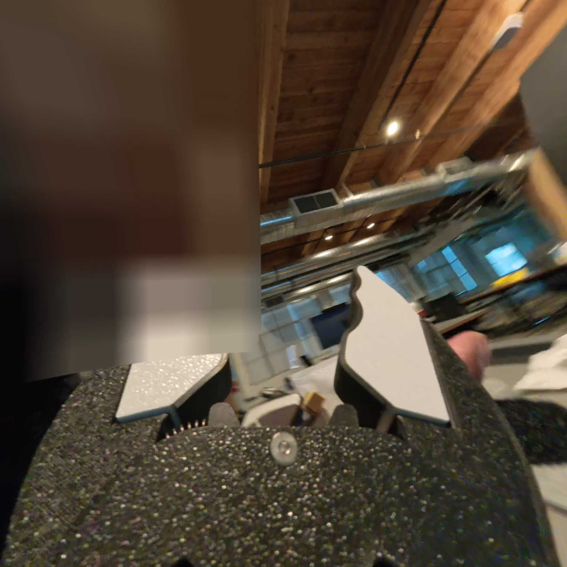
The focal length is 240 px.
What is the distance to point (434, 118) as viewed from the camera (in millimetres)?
3229

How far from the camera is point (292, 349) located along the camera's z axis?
2543mm

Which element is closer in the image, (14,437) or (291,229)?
(14,437)

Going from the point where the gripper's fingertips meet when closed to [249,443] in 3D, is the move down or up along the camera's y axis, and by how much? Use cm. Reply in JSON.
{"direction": "down", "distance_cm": 4.3}

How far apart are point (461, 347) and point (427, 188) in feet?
15.216

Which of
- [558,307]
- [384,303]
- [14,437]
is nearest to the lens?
[384,303]

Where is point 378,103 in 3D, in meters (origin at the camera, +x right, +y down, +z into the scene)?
(1.013, -1.929, 2.545)

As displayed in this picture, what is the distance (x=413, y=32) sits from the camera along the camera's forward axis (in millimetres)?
2053

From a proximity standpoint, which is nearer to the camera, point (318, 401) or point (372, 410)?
point (372, 410)

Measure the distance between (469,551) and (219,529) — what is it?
0.132 ft

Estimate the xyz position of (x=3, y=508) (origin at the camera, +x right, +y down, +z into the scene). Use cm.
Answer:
(-21.2, 17.1, 18.0)

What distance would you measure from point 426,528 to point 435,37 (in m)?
4.013

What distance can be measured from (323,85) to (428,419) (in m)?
3.262

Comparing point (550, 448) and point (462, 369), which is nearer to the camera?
point (462, 369)

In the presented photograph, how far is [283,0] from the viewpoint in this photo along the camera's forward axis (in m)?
1.617

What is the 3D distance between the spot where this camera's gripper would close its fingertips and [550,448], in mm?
195

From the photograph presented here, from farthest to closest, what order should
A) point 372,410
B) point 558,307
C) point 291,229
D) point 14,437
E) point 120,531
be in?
point 558,307 > point 291,229 > point 14,437 > point 372,410 > point 120,531

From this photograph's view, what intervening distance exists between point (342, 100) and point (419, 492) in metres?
3.525

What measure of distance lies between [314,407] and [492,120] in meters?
5.456

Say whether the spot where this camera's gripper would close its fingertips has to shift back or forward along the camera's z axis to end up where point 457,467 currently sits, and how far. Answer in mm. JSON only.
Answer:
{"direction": "back", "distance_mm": 93}

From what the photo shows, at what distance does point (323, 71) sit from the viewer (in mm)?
2382

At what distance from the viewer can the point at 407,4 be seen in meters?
1.939

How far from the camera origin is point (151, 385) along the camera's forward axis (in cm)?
6.5

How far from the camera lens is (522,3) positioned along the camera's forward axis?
2.304 m

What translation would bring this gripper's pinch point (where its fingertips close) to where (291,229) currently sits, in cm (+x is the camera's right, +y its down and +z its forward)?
(10.9, -73.8, 315.4)

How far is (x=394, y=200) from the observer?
381.9 centimetres

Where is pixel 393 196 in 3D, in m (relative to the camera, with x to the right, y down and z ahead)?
(1.713, -1.358, 3.714)
